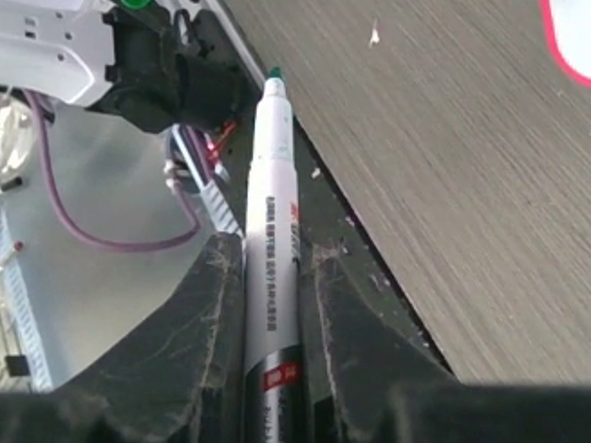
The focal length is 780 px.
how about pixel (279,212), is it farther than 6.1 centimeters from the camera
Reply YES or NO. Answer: YES.
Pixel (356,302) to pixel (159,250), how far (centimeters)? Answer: Roughly 69.0 centimeters.
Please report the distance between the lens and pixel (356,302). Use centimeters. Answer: Roughly 11.0 centimeters.
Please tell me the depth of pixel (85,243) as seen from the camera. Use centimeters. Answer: Roughly 89.3 centimeters.
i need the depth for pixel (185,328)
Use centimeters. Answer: Roughly 10.1 centimeters.
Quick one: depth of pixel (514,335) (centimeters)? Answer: Roughly 49.8 centimeters.
